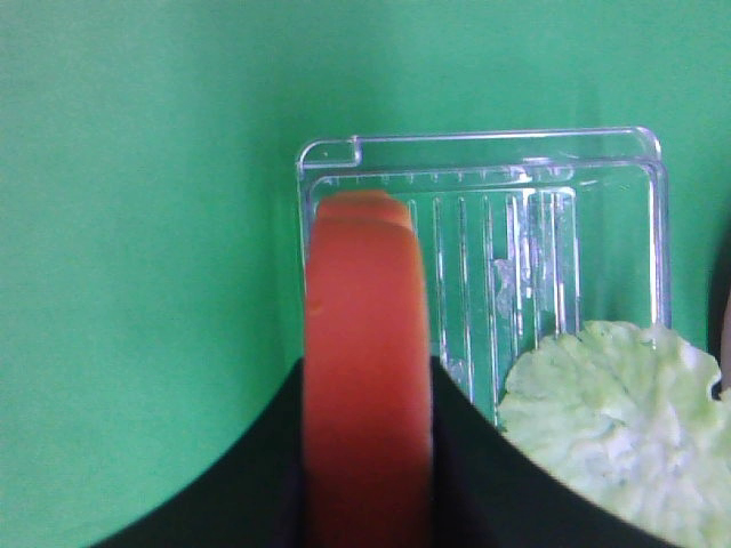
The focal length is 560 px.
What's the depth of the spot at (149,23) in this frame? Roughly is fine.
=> I'd say 9 inches.
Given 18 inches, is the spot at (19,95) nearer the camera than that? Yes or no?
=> yes
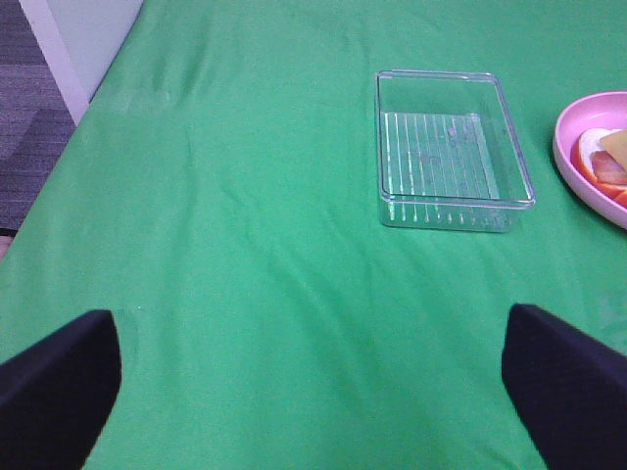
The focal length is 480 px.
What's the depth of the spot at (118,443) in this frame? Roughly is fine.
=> I'd say 13 inches.
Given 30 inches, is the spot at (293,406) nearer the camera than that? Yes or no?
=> yes
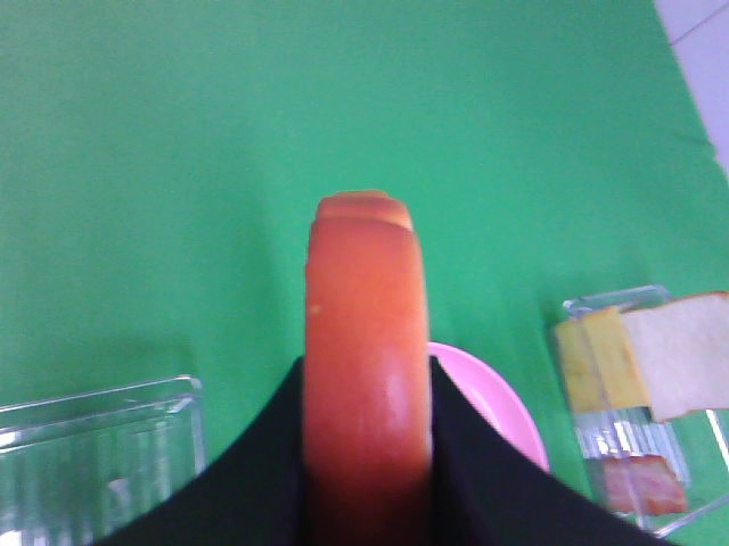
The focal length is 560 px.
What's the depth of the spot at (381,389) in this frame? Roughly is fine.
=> I'd say 3 inches.
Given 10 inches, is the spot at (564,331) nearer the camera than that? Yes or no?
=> no
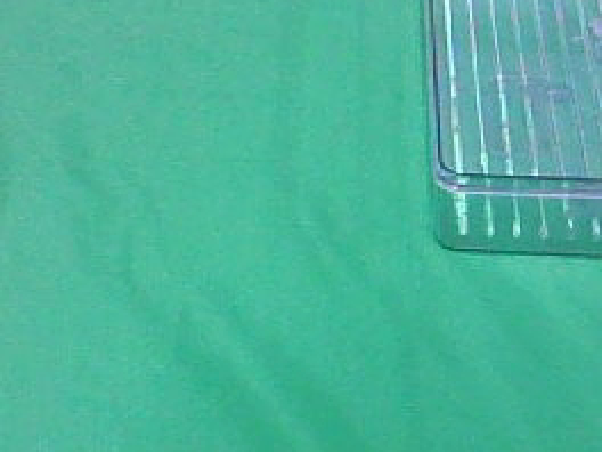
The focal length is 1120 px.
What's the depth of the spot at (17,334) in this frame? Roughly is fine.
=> I'd say 17 inches.
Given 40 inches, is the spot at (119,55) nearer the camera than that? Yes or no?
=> yes
